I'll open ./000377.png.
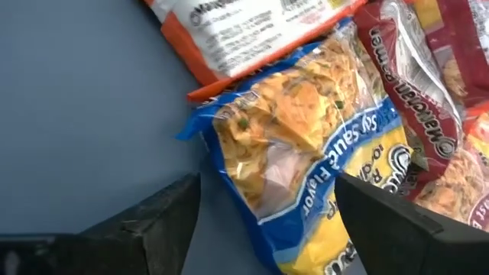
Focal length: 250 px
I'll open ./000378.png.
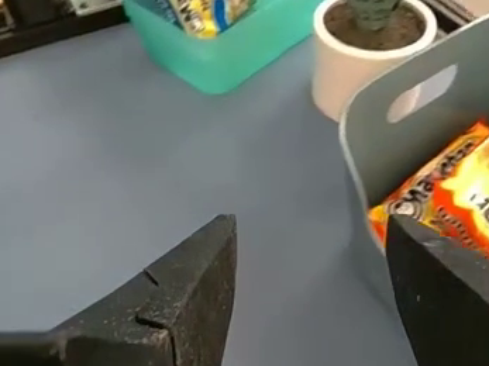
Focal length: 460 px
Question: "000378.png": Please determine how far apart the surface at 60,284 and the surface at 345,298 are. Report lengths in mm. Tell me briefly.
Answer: roughly 183 mm

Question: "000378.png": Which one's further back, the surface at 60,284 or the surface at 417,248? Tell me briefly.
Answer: Probably the surface at 60,284.

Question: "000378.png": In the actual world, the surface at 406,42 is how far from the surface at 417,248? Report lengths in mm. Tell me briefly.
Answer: Close to 282 mm.

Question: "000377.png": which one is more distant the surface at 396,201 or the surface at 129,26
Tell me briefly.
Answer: The surface at 129,26, it's more distant.

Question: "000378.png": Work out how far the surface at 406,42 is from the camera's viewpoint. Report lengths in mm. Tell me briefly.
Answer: Roughly 328 mm.

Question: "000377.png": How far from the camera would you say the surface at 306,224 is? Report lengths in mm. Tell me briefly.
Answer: Its depth is about 109 mm.

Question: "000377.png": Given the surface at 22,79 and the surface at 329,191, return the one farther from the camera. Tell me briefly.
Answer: The surface at 329,191 is further.

